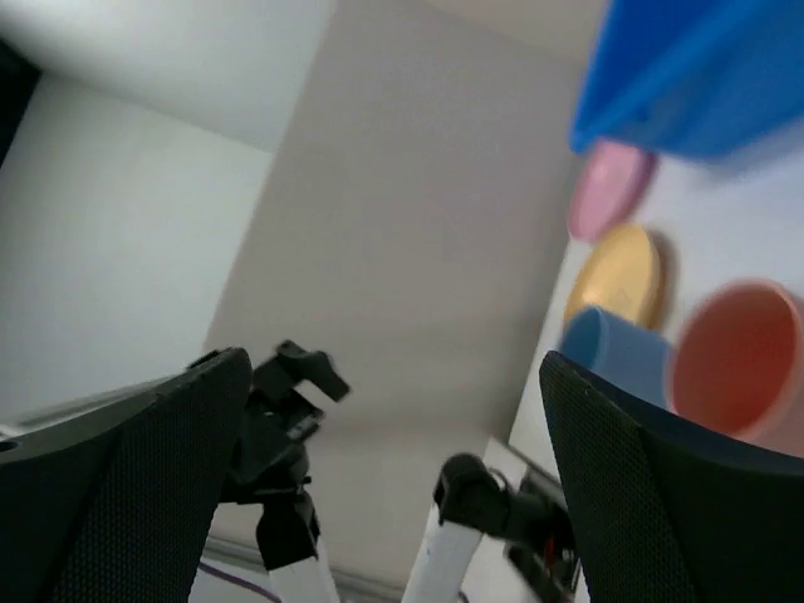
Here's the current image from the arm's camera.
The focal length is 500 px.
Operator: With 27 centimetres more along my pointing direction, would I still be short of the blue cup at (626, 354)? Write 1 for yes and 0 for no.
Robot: 0
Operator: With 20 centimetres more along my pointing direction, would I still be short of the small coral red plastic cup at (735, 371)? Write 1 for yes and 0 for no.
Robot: 0
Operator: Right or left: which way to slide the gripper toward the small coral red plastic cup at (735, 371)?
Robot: Right
